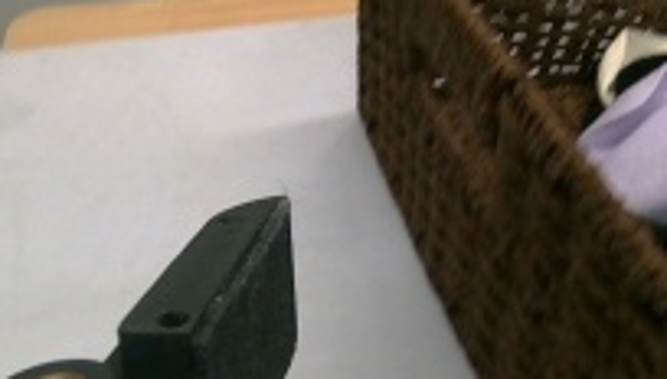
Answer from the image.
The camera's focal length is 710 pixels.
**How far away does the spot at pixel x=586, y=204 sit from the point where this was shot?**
0.153 m

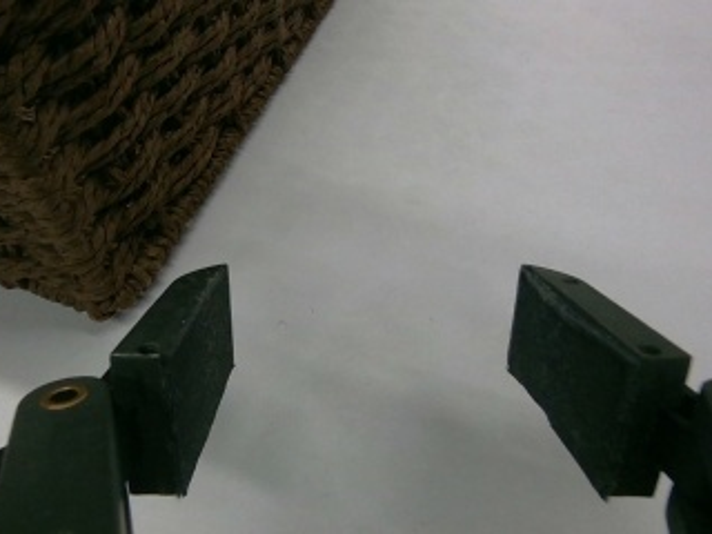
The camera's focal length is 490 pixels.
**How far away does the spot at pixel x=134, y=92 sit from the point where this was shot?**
0.114 m

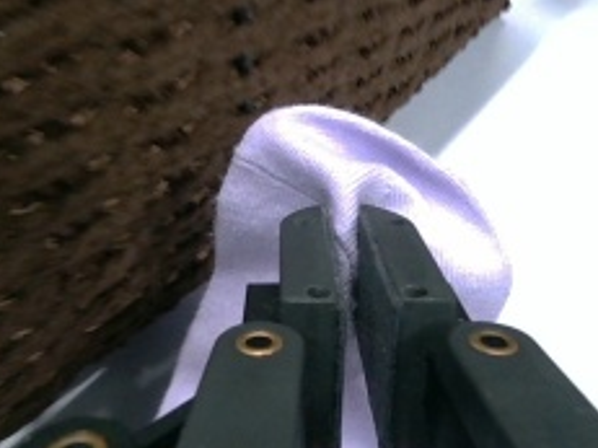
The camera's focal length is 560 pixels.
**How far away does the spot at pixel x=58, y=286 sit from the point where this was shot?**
0.116 m

